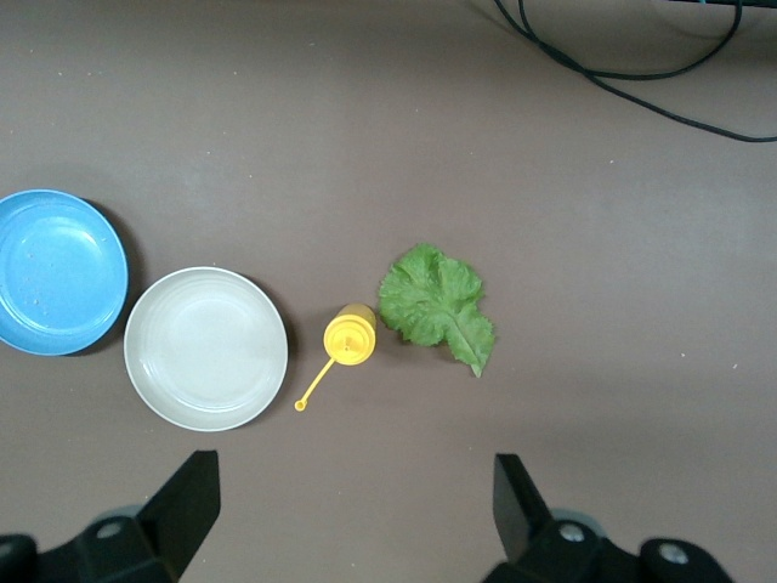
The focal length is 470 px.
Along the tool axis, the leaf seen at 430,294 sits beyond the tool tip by 399 millimeters.
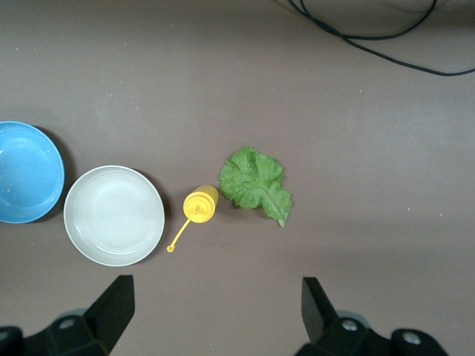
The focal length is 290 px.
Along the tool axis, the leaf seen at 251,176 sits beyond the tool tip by 395 millimeters.
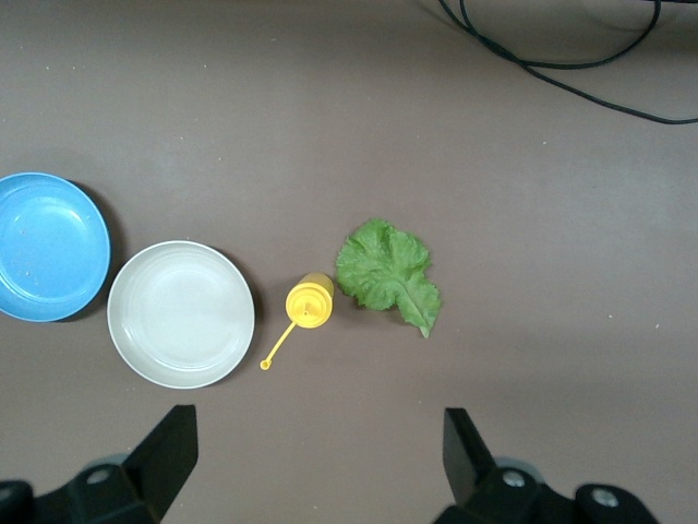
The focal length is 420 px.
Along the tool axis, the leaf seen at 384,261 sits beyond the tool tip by 399 millimeters.
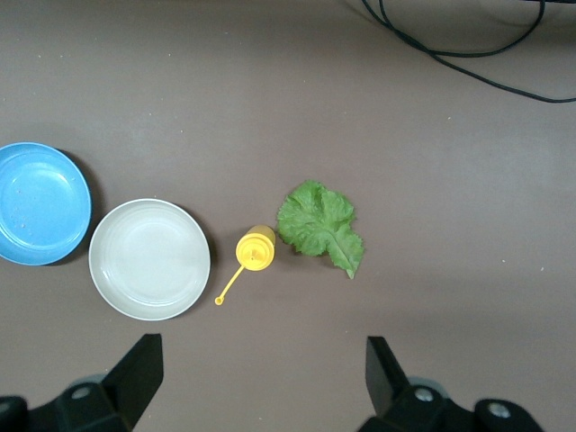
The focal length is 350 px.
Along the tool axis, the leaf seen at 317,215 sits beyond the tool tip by 400 millimeters.
